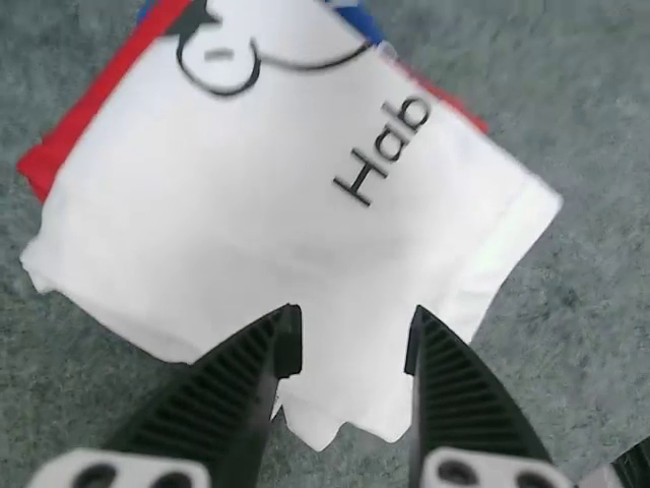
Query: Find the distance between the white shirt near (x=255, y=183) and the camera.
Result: 172 mm or so.
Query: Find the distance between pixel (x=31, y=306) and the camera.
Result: 212 mm or so.
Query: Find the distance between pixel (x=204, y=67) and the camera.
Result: 168 mm or so.
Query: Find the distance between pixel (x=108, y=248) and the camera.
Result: 154 mm or so.
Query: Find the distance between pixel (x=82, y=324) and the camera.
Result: 215 mm or so.
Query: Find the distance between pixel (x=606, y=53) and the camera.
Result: 302 mm or so.
